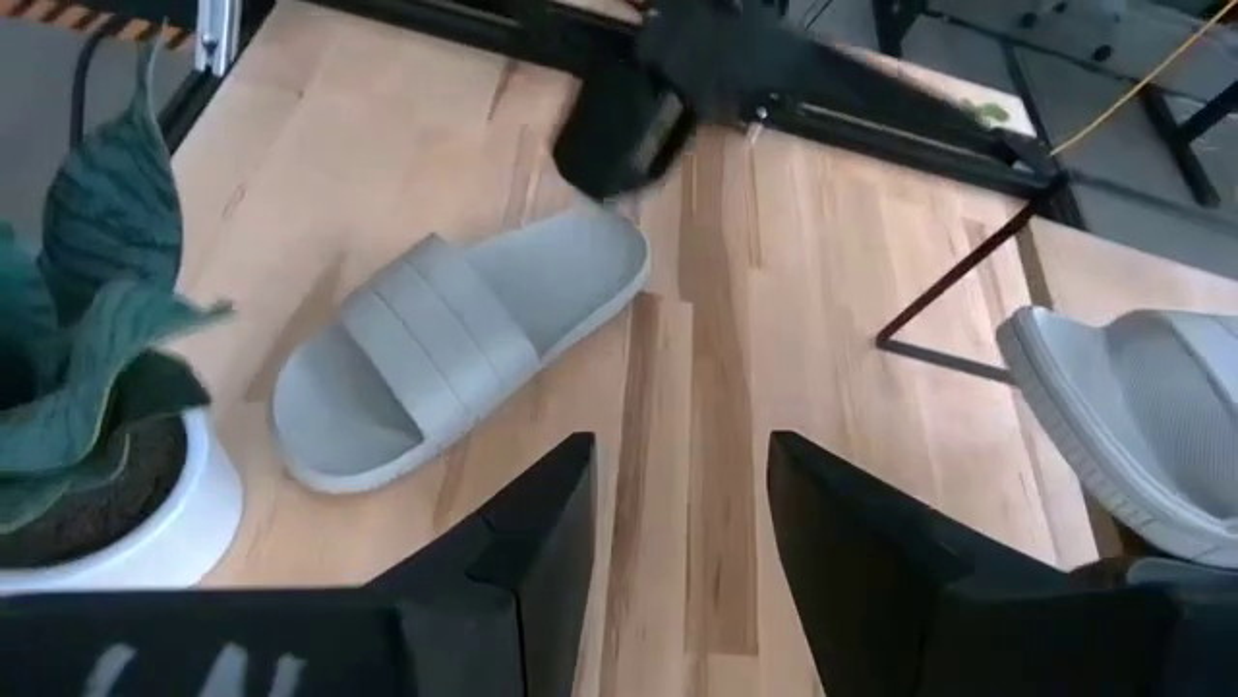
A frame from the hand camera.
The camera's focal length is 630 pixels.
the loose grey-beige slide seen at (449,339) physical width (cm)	10.0
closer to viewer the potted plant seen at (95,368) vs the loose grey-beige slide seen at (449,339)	potted plant
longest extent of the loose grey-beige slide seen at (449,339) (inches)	9.9
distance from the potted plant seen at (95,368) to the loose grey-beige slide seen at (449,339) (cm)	18.5
